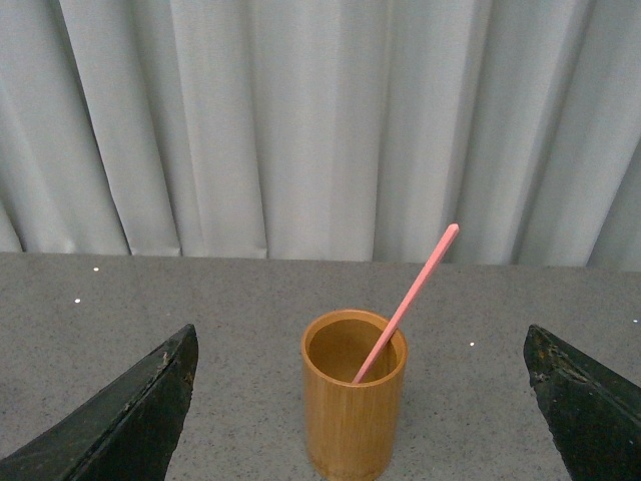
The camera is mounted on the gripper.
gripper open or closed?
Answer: Wide open
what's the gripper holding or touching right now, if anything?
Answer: It isn't holding or touching anything.
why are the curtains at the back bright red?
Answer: They aren't red, the curtains are a light grey.
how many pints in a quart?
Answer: 2 pints
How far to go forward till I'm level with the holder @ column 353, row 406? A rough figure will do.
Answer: 4in
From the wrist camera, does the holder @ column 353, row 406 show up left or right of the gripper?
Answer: right
